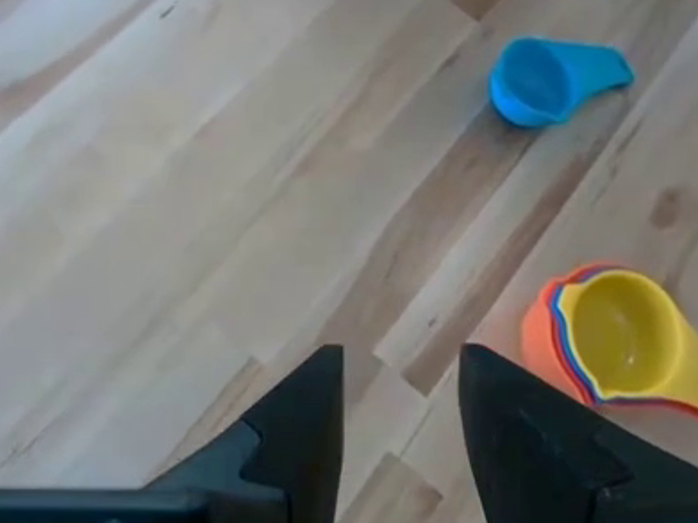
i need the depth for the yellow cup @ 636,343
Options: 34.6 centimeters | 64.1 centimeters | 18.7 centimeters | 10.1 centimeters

34.6 centimeters

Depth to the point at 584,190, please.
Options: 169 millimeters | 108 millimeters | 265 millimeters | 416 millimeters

416 millimeters

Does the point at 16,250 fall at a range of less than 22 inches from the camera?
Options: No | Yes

Yes

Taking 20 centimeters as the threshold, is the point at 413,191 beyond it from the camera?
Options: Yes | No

Yes

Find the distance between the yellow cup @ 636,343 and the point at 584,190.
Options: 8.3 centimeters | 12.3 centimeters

12.3 centimeters

